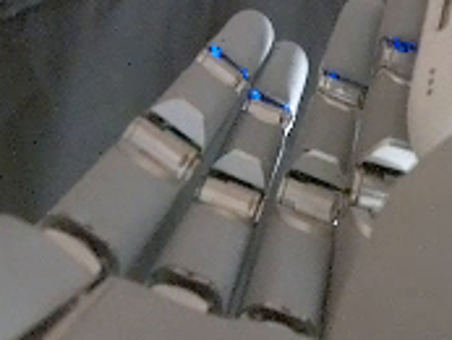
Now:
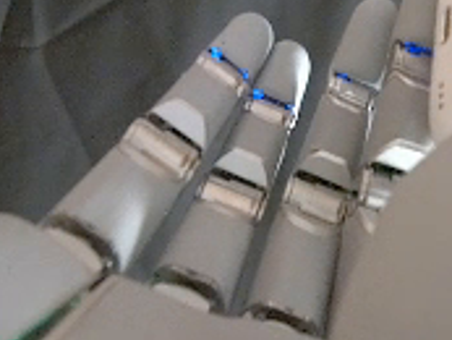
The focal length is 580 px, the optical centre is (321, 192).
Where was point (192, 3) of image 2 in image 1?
[72, 36]
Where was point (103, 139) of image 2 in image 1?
out of view
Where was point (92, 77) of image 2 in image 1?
out of view
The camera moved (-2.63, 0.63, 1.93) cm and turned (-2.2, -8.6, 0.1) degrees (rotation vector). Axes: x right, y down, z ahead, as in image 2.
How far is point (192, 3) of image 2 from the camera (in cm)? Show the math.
In image 1: (72, 36)
Lens distortion: small, but non-square pixels can throw off triangulation
Depth by eye ≈ 51.5 cm
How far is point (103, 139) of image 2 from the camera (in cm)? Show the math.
In image 1: out of view, so can't triangulate
Depth by eye ≈ 50.6 cm
